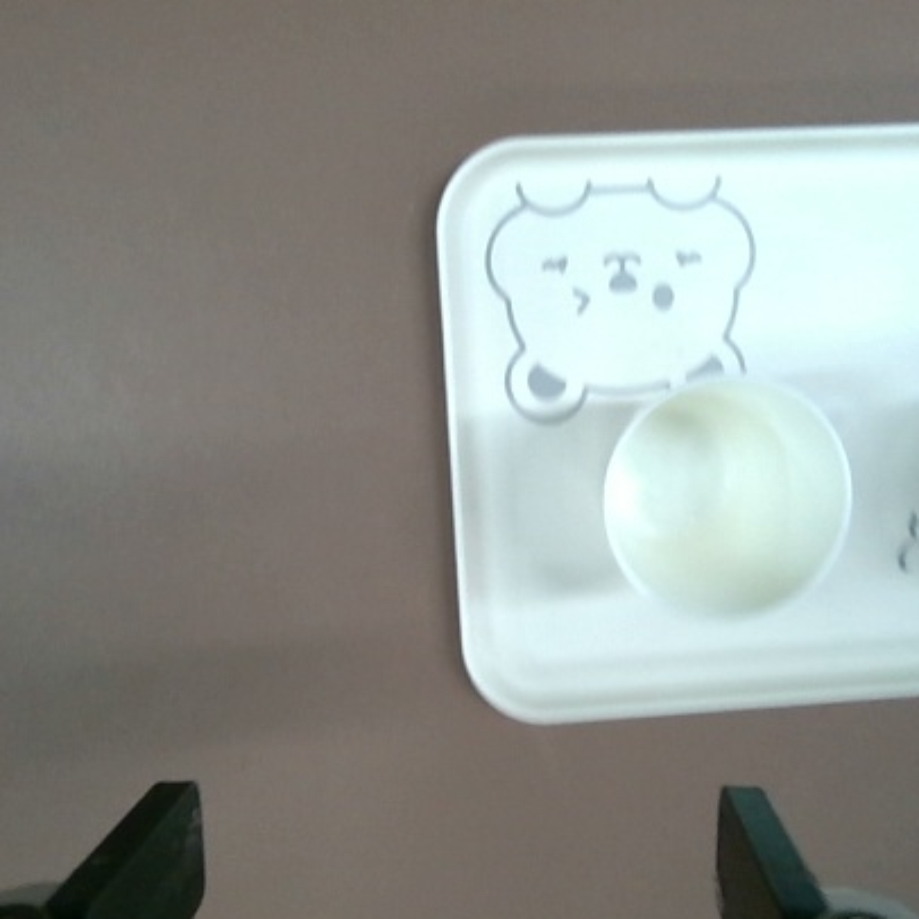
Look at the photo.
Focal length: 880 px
**Question:** Which of the cup @ (725, 490) or the tray @ (917, 275) is nearest the gripper's fingertips?
**Answer:** cup

